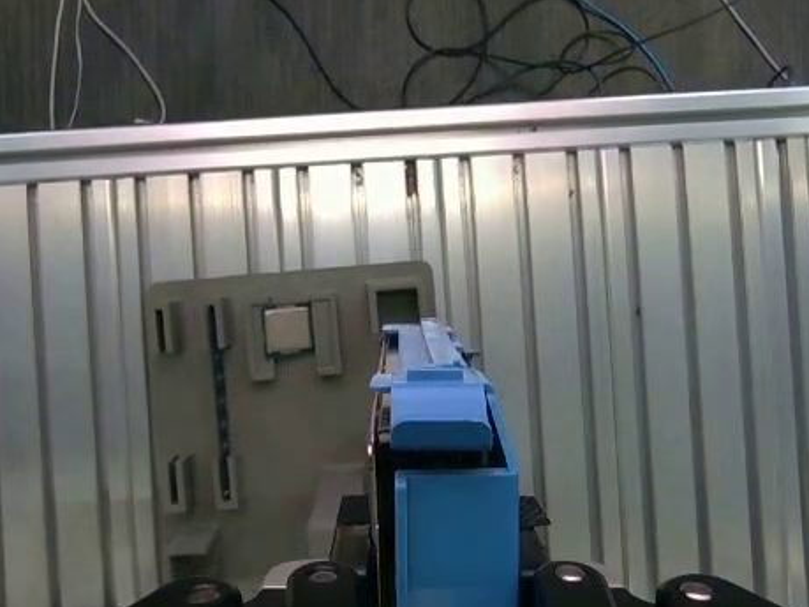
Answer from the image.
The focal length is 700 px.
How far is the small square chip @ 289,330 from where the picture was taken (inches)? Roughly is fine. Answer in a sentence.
In this image, the depth of the small square chip @ 289,330 is roughly 20 in.
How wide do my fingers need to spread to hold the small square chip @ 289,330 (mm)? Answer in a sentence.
Side to side, the width of the small square chip @ 289,330 is about 32 mm.
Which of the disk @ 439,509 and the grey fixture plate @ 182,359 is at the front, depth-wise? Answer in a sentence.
The nearer to the camera, of the disk @ 439,509 and the grey fixture plate @ 182,359, is the disk.
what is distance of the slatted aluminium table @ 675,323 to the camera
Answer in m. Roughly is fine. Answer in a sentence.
The range from the camera to the slatted aluminium table @ 675,323 is 0.52 m.
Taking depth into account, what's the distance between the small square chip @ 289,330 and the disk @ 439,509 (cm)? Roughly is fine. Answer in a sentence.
The distance from the small square chip @ 289,330 to the disk @ 439,509 is 39 cm.
